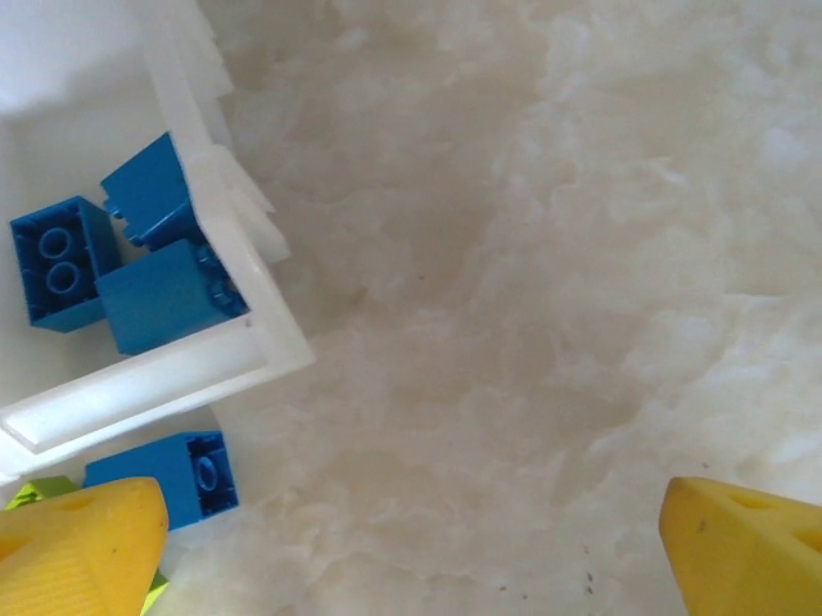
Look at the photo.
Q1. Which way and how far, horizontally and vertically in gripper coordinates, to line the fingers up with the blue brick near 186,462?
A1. Left: 8.0 cm, down: 5.2 cm

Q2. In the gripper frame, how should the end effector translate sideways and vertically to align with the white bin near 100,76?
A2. Left: 14.7 cm, up: 7.1 cm

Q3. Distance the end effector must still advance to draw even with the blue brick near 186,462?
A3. 6.8 cm

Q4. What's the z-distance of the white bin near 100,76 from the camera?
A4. 23.7 cm

